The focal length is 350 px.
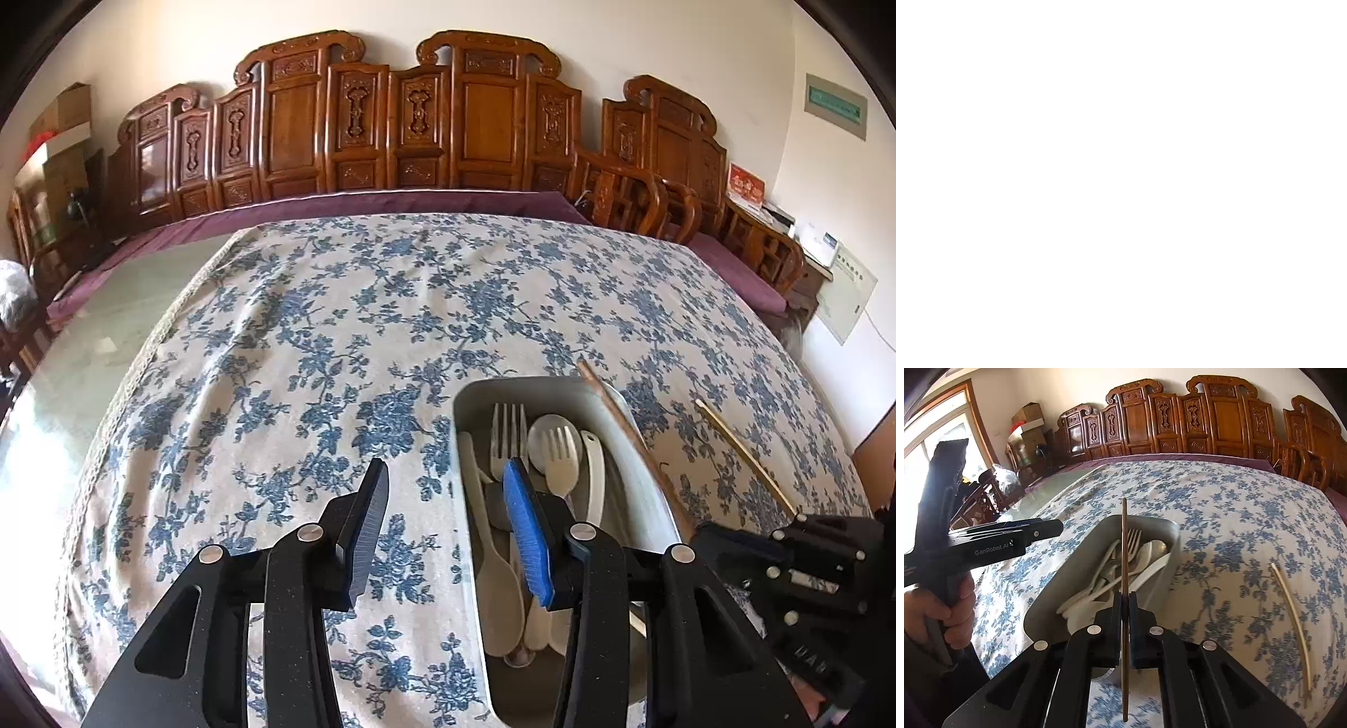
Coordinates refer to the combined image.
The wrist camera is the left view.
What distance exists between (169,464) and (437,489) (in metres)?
0.225

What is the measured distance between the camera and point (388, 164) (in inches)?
40.39

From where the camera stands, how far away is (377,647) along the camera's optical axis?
15.1cm

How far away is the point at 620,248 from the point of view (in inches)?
21.44

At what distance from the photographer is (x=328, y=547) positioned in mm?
78

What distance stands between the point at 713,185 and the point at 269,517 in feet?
6.153

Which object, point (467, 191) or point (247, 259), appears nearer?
point (247, 259)

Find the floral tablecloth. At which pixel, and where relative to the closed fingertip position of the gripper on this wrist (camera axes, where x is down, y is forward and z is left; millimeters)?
(337, 337), offset (-79, 197, 109)

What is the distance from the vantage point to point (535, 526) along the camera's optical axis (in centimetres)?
8.6

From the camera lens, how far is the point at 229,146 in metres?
0.898

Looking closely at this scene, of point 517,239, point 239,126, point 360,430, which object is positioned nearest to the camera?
point 360,430

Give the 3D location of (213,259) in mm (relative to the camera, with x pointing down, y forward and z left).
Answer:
(-204, 452, 392)

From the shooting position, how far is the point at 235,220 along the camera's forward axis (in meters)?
0.896

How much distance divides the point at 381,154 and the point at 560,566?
1.280 metres

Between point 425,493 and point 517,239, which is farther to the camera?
point 517,239

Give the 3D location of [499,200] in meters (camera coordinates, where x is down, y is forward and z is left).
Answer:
(-0.579, 0.987, -0.169)

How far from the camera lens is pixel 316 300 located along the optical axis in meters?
0.375

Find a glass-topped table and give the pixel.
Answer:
[112, 325]

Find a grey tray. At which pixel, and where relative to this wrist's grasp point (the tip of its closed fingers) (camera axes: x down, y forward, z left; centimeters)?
[465, 393], offset (-2.7, 9.0, -1.2)

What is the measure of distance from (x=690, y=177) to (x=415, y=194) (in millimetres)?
1203
